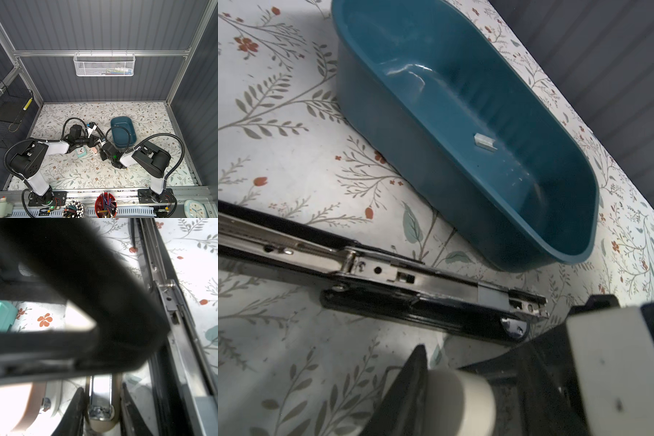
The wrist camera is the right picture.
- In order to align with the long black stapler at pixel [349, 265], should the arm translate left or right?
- It's left for the long black stapler at pixel [349, 265].
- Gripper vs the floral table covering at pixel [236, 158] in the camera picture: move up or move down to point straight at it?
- Go up to aim at the floral table covering at pixel [236, 158].
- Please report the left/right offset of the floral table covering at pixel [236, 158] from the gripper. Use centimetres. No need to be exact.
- From here, 13 cm left.
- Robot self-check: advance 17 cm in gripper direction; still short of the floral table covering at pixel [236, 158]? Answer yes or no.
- no
